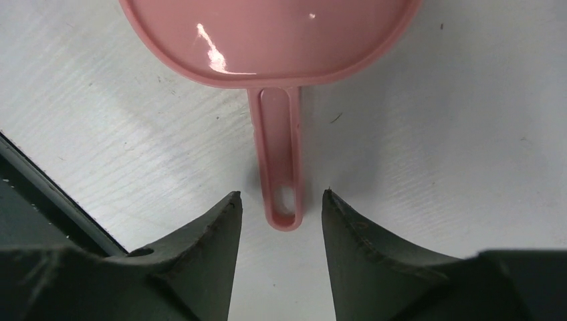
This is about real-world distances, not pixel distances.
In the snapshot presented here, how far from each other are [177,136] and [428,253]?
0.126 meters

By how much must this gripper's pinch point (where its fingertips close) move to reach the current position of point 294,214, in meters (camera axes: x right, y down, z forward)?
(0.007, 0.011, 0.012)

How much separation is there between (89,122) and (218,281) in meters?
0.118

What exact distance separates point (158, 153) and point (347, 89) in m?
0.105

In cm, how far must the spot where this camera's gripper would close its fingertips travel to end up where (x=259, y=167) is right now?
2.0

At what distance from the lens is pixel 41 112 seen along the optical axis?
15.6 cm

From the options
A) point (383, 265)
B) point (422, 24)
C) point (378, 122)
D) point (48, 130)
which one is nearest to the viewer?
point (383, 265)

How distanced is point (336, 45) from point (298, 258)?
0.125 metres

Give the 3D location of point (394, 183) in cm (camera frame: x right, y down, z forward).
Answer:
(5.6, 1.0, 14.6)

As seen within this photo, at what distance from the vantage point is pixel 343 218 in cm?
10.6

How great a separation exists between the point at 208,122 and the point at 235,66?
1.43 inches

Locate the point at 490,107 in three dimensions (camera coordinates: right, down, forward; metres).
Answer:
(0.088, -0.024, 0.122)

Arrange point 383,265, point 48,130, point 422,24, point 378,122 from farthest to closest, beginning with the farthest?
point 48,130 > point 378,122 > point 422,24 > point 383,265

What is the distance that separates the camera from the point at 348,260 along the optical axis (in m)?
0.087

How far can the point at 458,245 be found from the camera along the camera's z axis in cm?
15.7

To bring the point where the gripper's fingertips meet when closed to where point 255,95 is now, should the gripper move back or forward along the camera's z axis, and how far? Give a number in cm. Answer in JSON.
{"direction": "back", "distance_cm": 2.1}

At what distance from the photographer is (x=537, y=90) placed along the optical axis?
0.384 feet

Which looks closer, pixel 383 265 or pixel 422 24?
pixel 383 265

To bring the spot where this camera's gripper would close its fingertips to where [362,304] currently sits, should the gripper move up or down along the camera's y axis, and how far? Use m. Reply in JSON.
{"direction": "down", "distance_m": 0.018}

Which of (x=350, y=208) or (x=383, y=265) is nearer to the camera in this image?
(x=383, y=265)

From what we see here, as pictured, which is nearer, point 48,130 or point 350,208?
point 350,208

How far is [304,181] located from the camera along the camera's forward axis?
0.152 meters

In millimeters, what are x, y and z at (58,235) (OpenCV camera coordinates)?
(-164, 52, 207)

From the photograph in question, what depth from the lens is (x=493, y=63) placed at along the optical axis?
0.115m

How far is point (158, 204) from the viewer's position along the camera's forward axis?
174 mm

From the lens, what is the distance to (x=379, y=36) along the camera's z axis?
0.355 ft

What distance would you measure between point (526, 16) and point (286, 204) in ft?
0.423
